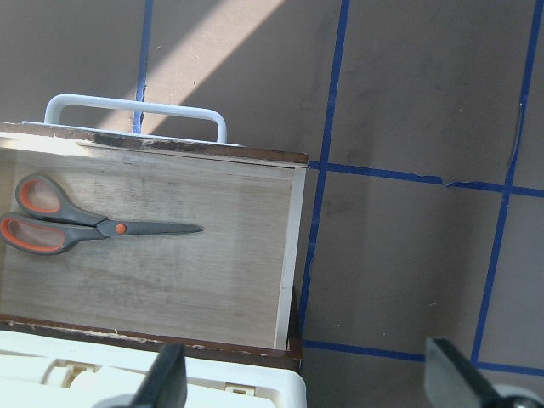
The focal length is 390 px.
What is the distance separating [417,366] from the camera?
52.3 centimetres

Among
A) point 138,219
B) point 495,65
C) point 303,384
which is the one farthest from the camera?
point 495,65

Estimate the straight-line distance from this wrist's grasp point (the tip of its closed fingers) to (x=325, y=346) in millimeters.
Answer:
389

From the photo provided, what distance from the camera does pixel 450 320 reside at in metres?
0.514

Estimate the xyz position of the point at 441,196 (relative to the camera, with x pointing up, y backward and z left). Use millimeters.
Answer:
(11, -499, -213)

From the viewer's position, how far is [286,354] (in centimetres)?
31.9

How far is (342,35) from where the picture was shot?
48.1 cm

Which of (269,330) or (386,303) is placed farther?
(386,303)

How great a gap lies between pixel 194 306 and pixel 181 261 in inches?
1.84

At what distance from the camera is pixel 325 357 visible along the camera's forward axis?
525 millimetres

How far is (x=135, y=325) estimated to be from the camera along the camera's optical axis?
39.3 centimetres

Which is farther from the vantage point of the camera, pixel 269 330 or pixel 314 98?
pixel 314 98

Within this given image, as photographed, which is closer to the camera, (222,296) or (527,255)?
(222,296)

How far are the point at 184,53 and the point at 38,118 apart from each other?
0.675 ft

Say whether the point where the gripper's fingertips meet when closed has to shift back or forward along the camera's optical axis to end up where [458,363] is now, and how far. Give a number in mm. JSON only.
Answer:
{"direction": "back", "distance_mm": 36}

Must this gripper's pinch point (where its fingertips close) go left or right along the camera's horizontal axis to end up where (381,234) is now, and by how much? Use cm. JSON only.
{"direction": "right", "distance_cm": 12.6}

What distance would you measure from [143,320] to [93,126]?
0.262 m

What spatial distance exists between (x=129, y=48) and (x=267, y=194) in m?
0.272

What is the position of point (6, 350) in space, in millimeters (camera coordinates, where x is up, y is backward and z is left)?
(-105, -285, 194)

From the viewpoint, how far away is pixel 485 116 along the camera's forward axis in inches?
19.16

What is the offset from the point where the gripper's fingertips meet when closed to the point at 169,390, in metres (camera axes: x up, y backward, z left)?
(0.000, 0.037, 0.045)

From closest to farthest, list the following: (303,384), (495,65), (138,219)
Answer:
1. (303,384)
2. (138,219)
3. (495,65)

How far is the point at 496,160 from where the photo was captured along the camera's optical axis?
0.492 meters

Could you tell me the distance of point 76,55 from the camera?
0.494 meters

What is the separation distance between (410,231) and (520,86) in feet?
0.728

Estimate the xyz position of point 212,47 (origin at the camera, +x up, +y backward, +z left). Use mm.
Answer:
(196, -488, 75)

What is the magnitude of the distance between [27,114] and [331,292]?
454 mm
